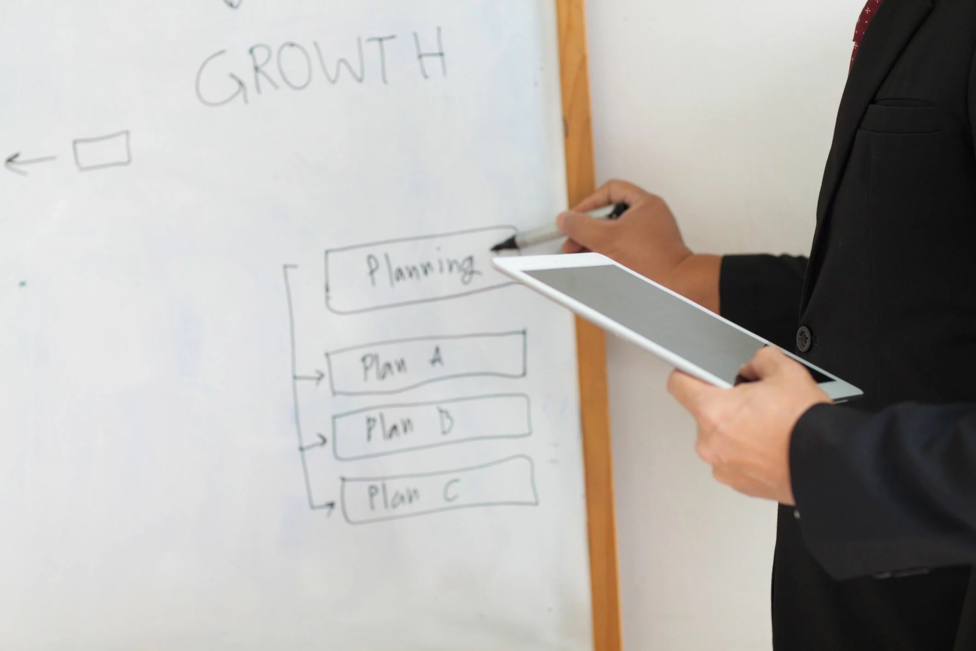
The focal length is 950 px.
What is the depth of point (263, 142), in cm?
84.8
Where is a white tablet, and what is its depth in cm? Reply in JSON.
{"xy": [652, 317], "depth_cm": 61.8}
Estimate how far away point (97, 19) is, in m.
0.811
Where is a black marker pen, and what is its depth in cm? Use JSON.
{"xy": [554, 230], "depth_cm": 87.5}
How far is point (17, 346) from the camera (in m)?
0.845
